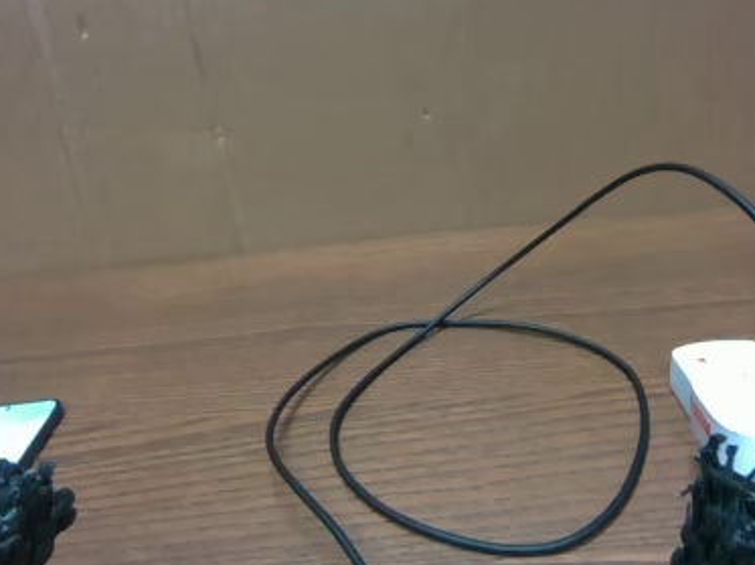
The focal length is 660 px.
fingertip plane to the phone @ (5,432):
26.4 centimeters
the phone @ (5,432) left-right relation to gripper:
left
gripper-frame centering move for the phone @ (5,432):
24.0 centimeters to the left; 20.6 centimeters down
